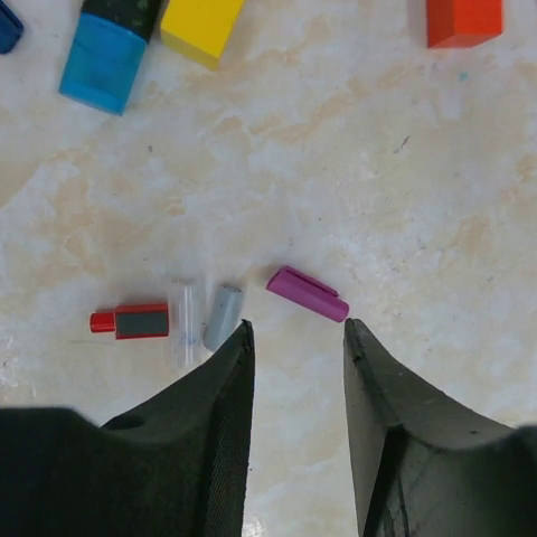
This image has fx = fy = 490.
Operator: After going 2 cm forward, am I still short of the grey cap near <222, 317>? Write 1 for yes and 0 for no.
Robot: 1
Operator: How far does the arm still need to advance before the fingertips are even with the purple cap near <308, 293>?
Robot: 5.9 cm more.
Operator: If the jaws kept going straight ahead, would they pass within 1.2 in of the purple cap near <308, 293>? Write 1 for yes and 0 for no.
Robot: 0
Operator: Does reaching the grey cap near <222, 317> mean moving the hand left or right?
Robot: For the grey cap near <222, 317>, it's left.
